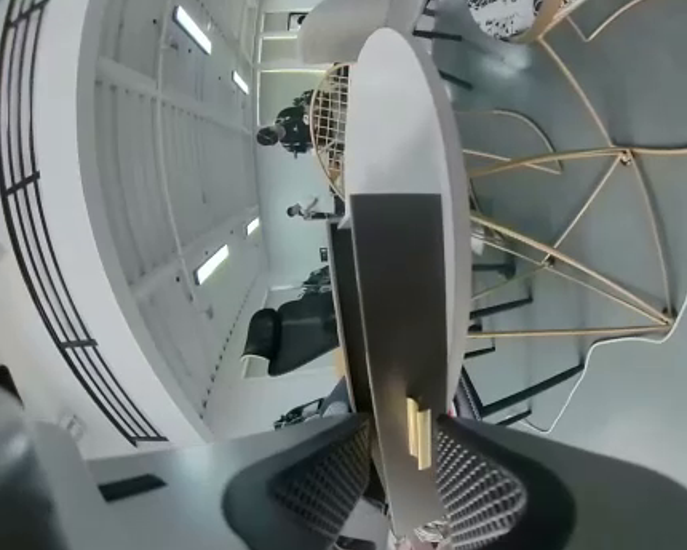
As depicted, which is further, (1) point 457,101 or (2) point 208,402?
(2) point 208,402

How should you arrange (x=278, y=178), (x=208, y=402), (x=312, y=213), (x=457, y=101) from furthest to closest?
1. (x=278, y=178)
2. (x=312, y=213)
3. (x=208, y=402)
4. (x=457, y=101)

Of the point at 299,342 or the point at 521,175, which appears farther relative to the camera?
the point at 299,342

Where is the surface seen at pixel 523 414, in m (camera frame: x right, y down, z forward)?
(0.680, 0.551, 0.675)

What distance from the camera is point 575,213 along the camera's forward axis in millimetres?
503

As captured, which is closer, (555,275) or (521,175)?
(555,275)

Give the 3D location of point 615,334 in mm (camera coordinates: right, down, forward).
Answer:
(711, 147, 371)

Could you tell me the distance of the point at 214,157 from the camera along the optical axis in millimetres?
4051

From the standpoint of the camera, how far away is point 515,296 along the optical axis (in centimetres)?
80.3

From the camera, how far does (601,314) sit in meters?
0.43

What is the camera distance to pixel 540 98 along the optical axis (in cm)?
55.4

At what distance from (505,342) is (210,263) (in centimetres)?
340.3

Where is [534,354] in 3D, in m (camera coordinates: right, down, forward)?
(0.717, 0.298, 0.700)

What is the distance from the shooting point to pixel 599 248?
0.43 m

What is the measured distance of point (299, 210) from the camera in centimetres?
426.8

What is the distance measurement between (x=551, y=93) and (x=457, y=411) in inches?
40.85

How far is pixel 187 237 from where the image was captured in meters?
3.24

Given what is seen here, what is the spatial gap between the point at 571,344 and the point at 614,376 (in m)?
0.18

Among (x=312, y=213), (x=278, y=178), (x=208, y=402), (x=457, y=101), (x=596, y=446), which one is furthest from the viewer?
(x=278, y=178)

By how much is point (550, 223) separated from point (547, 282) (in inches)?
8.21

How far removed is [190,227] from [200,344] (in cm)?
162.1

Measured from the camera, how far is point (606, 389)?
0.39 m

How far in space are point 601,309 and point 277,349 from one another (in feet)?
3.98
